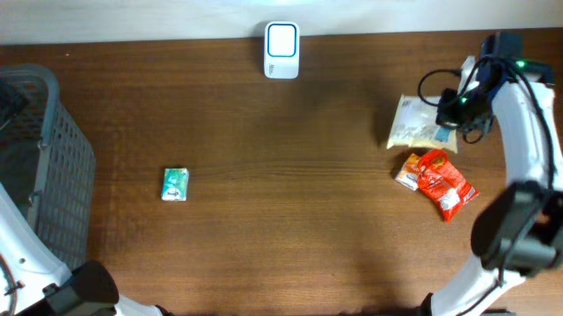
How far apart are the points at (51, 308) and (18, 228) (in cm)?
10.6
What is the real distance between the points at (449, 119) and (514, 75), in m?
0.187
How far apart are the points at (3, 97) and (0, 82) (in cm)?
2.2
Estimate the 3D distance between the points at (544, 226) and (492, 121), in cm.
30.6
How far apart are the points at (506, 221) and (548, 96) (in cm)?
20.8
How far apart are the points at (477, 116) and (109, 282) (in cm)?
64.0
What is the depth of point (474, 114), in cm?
71.0
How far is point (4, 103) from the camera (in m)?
0.551
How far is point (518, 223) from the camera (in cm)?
46.9
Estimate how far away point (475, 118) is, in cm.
72.2
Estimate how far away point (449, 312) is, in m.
0.635
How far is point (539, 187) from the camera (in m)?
0.461
